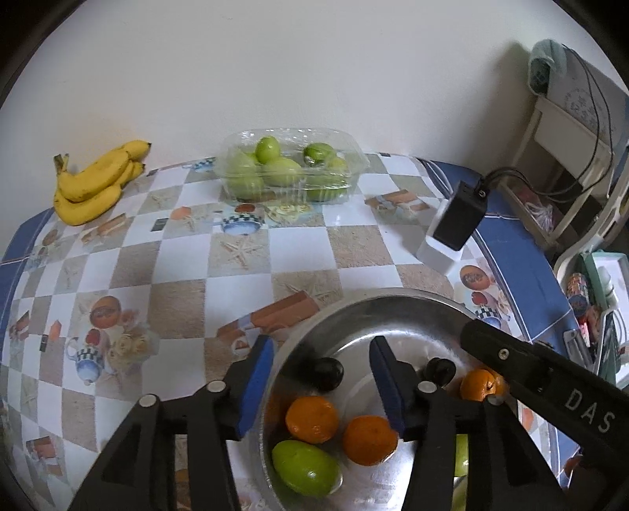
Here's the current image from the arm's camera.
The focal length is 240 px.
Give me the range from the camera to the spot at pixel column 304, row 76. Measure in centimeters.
Somewhere near 27.9 cm.
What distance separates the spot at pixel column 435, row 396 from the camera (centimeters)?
6.9 cm.
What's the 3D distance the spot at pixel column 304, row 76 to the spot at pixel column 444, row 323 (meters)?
About 0.390 m.
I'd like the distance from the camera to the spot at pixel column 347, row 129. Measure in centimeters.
The spot at pixel column 347, row 129 sits about 36.4 cm away.
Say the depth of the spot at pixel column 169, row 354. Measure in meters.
Its depth is about 0.178 m.
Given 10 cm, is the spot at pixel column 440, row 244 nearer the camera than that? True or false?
False.
